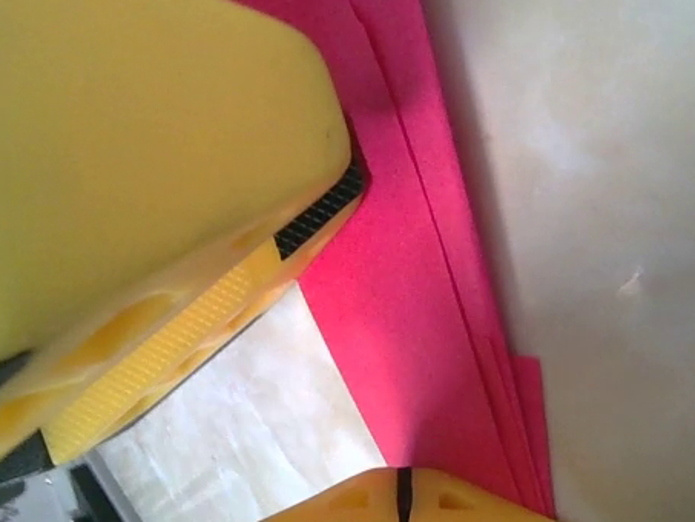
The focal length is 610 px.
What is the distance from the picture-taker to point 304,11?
0.080 metres

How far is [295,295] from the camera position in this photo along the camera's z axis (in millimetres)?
113

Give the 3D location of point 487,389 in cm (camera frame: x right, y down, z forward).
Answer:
(1.8, 1.6, 7.4)

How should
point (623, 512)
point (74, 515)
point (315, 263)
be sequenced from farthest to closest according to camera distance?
point (74, 515) > point (315, 263) > point (623, 512)

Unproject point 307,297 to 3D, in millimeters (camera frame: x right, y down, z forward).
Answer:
(-6, 6, 101)

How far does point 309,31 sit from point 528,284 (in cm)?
4.3

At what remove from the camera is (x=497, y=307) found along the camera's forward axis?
0.072m

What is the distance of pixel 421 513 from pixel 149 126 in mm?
55

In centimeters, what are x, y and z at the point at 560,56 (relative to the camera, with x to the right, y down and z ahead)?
(2.1, -2.0, 5.7)

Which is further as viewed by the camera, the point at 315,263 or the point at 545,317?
the point at 315,263

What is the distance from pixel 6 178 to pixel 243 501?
0.146 m

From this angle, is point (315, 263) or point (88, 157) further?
point (315, 263)

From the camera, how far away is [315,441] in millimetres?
121

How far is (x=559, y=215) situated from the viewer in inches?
2.43

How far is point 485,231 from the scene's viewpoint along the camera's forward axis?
0.232ft

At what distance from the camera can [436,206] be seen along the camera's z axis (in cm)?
7.3

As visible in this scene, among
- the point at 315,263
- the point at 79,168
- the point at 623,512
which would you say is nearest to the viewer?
the point at 79,168

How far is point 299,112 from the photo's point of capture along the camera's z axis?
0.056 m

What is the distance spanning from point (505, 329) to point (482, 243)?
0.43 inches

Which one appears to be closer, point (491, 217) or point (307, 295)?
point (491, 217)

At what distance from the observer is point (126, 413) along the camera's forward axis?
92mm
